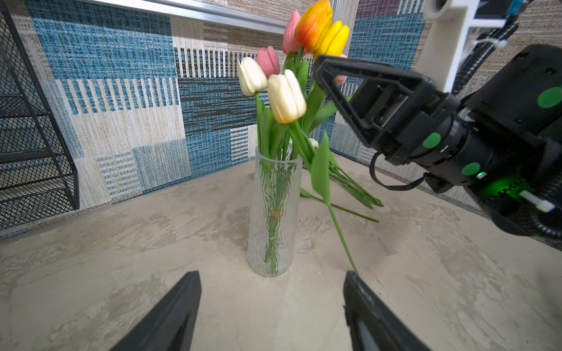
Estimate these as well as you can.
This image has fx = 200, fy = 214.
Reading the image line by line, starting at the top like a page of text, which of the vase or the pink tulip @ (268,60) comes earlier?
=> the pink tulip
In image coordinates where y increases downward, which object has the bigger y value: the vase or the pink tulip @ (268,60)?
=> the vase
